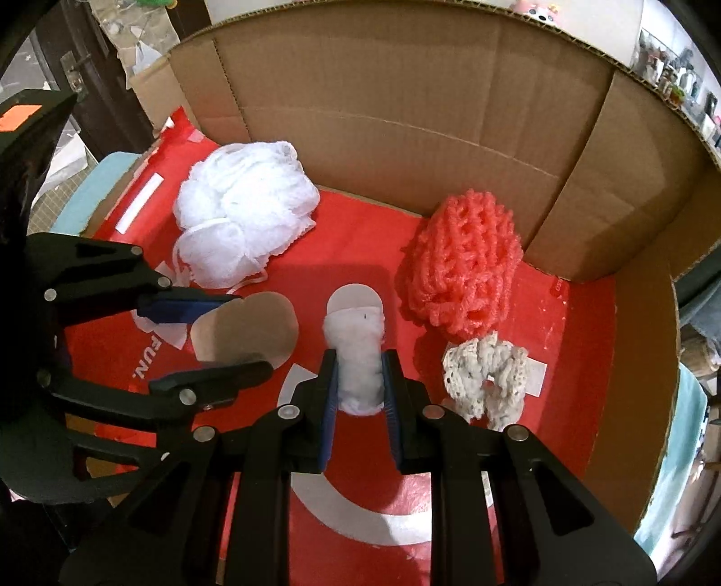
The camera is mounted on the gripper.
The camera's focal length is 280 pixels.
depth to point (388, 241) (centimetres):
17.2
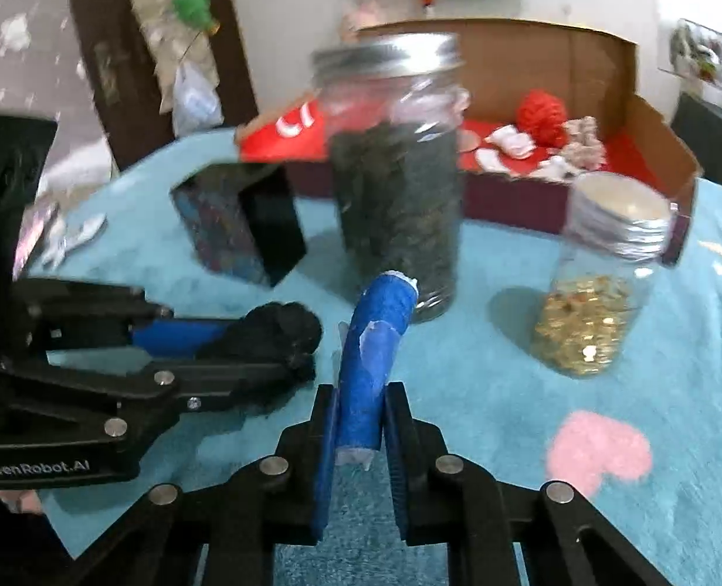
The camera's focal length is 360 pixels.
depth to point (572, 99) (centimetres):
32.9
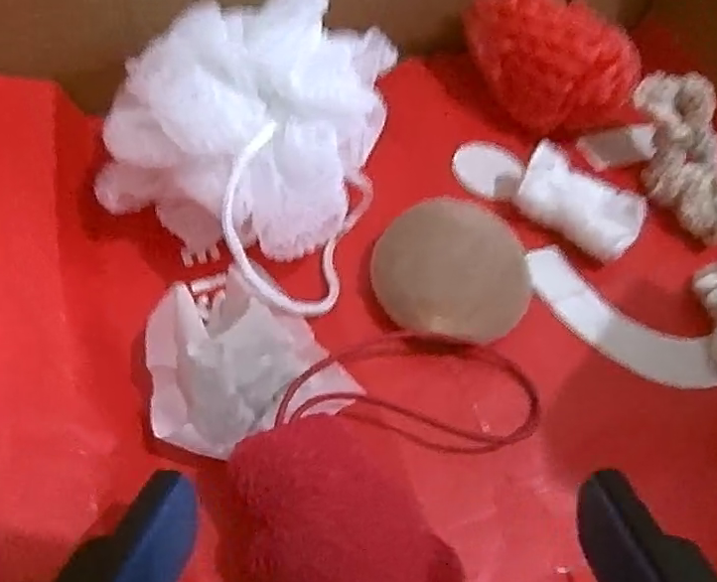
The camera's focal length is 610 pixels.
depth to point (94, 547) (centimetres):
8.4
